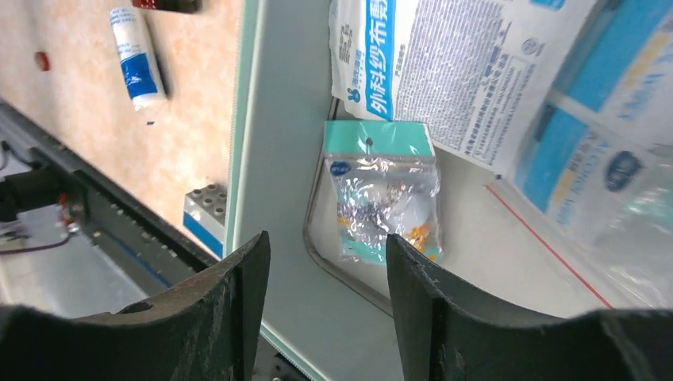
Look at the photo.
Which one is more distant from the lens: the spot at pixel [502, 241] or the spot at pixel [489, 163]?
The spot at pixel [502, 241].
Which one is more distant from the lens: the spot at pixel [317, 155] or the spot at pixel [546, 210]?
The spot at pixel [317, 155].
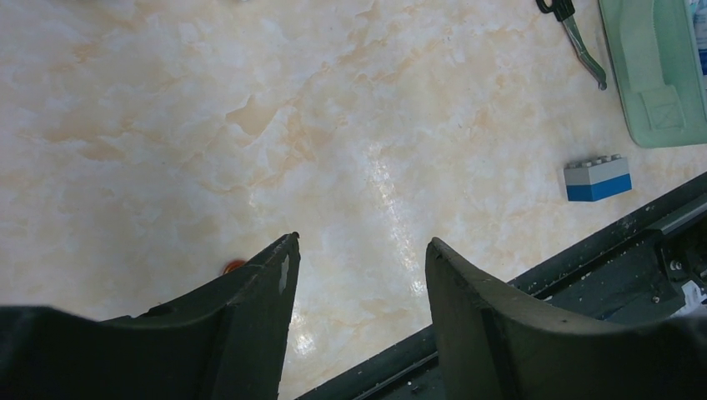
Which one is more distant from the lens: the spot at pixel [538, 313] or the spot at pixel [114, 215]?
The spot at pixel [114, 215].
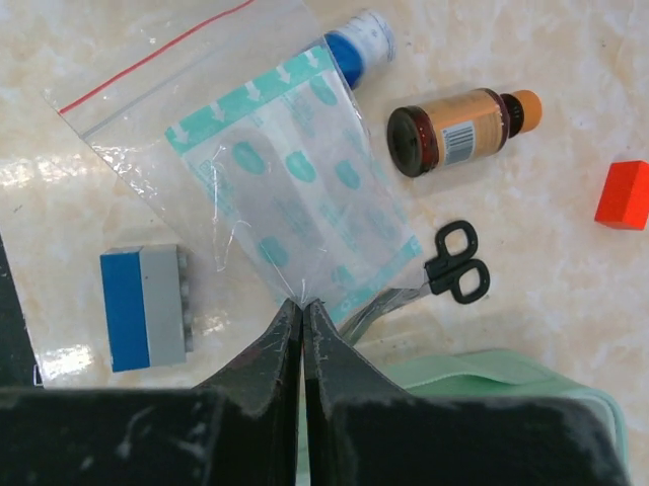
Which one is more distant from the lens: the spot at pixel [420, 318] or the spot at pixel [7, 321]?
The spot at pixel [420, 318].
